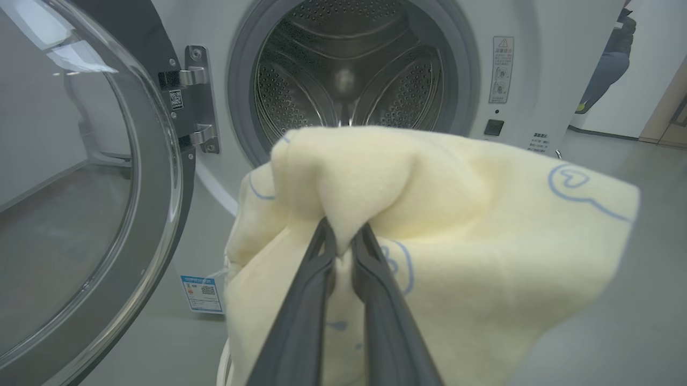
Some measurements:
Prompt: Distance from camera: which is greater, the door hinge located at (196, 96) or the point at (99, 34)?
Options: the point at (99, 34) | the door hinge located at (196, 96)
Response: the door hinge located at (196, 96)

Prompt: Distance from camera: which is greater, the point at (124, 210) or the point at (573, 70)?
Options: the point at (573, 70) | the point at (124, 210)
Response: the point at (573, 70)

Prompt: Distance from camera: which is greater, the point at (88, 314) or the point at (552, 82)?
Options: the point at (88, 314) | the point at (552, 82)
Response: the point at (552, 82)

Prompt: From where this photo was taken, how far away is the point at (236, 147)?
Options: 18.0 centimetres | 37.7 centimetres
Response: 37.7 centimetres

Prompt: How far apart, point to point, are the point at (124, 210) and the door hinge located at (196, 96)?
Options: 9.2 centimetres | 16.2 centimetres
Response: 16.2 centimetres

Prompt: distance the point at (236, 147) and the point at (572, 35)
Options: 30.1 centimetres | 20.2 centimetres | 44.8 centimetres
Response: 44.8 centimetres

